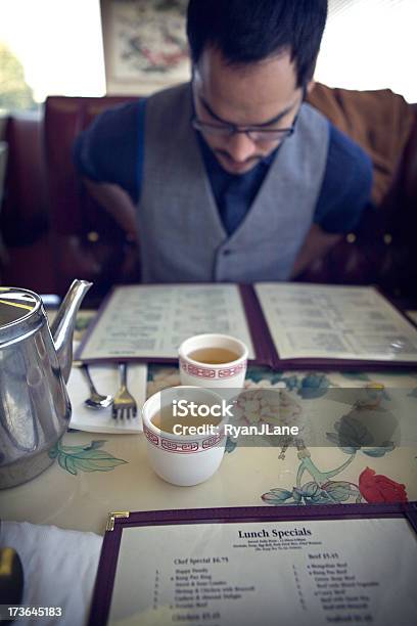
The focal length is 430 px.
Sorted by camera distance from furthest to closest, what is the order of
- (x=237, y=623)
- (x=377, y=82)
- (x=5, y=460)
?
(x=377, y=82), (x=5, y=460), (x=237, y=623)

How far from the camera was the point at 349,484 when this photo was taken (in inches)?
17.4

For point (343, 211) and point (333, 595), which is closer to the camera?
point (333, 595)

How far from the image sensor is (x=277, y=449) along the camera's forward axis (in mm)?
486

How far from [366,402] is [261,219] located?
1.61ft

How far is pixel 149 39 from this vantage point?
3.46 feet

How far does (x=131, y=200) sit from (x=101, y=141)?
5.5 inches

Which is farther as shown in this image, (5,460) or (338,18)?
(338,18)

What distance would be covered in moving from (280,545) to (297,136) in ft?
2.54

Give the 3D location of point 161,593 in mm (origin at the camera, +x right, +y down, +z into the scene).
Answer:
(-36, 217, 336)

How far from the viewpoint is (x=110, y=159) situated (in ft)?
3.11

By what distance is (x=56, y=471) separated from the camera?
45 centimetres

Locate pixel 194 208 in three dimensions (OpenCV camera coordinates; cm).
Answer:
(-3, -22, 93)

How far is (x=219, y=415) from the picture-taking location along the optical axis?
455 mm

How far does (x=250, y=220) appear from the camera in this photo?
919 millimetres

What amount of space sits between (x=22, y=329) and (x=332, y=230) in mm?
845

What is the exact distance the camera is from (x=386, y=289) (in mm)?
1149

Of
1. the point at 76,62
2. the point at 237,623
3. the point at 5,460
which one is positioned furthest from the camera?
the point at 76,62

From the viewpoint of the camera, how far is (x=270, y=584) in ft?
1.12

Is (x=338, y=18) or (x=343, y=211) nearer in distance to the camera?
(x=338, y=18)

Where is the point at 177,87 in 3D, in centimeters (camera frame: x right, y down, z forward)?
(-7, -47, 91)

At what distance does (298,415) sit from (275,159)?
21.9 inches

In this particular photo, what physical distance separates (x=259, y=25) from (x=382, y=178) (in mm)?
558
